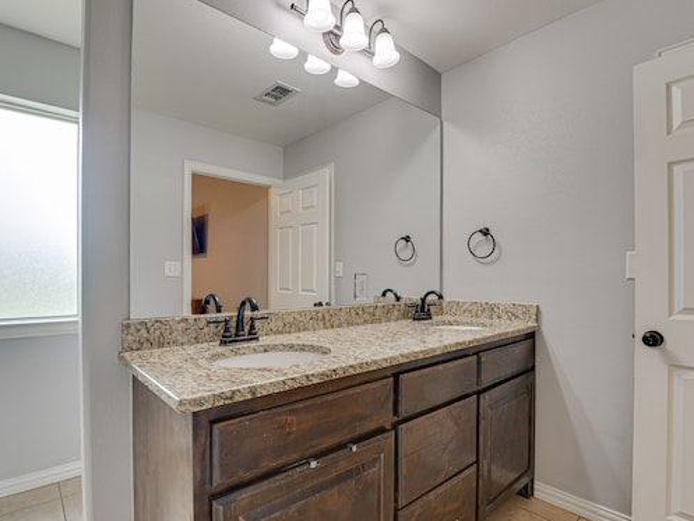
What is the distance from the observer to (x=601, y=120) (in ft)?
5.89

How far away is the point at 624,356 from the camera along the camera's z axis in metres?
1.70

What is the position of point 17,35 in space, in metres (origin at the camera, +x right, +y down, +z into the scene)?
(-1.67, -1.14, 1.84)

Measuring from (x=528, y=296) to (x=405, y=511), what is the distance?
4.14 feet

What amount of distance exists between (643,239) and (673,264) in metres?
0.14

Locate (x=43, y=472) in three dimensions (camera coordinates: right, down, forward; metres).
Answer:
(-1.64, 1.15, 1.89)

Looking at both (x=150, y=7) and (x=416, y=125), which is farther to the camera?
(x=416, y=125)

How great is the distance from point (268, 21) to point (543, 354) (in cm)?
201

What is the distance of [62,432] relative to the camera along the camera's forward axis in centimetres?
196

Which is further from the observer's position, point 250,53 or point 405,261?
point 405,261

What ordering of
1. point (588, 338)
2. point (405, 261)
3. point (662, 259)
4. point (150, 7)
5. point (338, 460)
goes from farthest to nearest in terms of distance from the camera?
1. point (405, 261)
2. point (588, 338)
3. point (662, 259)
4. point (150, 7)
5. point (338, 460)

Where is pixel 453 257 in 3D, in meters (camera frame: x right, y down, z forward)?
(0.63, -0.01, 2.27)

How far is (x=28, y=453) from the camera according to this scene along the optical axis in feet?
6.09

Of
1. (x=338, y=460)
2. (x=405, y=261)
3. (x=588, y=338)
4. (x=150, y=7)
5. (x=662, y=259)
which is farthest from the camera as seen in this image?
(x=405, y=261)

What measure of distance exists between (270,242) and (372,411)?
876 mm

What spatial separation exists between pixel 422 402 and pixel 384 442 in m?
0.21

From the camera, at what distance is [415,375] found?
124 cm

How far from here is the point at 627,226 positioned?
1.70 m

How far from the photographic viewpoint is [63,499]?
1.78 meters

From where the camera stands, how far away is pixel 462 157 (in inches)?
89.1

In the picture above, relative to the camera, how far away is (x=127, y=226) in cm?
119

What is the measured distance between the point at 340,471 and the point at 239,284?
32.2 inches
